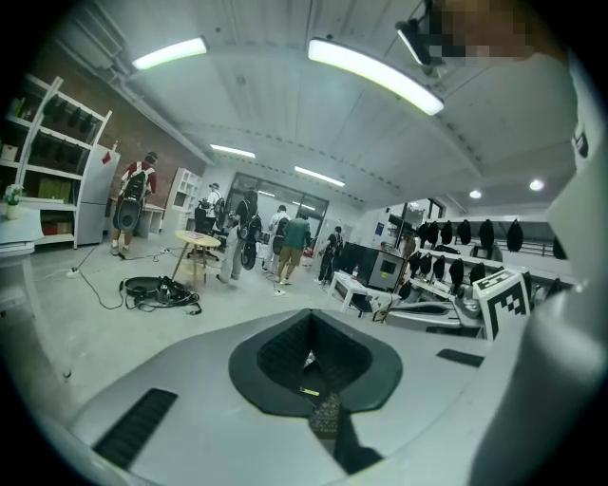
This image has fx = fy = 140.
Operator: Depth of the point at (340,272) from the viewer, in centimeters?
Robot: Approximately 223.5 cm.
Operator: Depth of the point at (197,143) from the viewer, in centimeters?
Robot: Approximately 297.6 cm.
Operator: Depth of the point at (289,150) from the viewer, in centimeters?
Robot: Approximately 266.5 cm.
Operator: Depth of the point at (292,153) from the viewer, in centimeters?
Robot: Approximately 268.9 cm.
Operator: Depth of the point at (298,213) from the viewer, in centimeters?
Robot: Approximately 453.9 cm.
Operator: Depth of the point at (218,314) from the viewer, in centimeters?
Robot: Approximately 135.9 cm.
